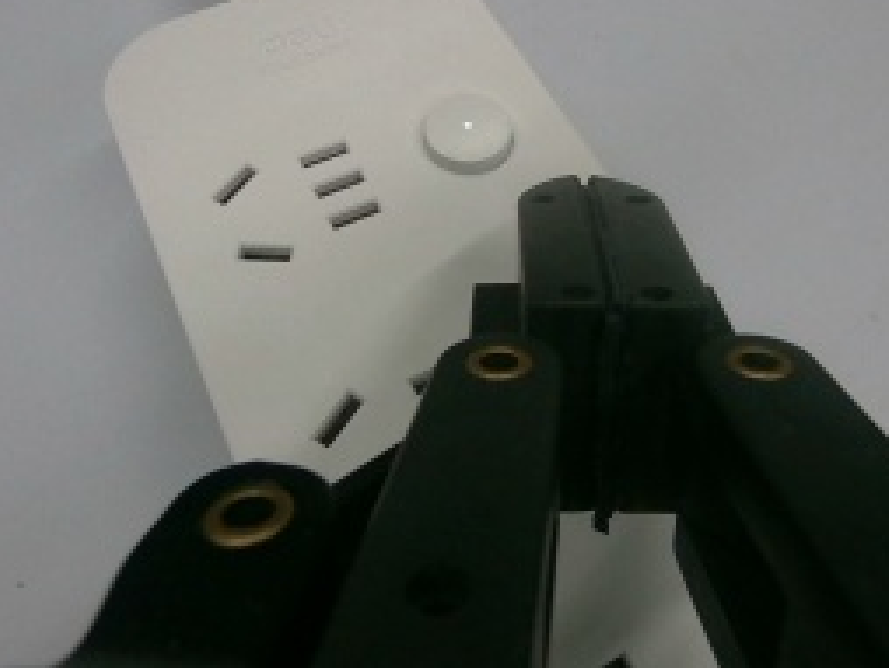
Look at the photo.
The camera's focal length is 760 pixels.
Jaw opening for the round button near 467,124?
14 mm
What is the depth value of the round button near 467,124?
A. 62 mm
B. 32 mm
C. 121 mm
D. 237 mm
C. 121 mm
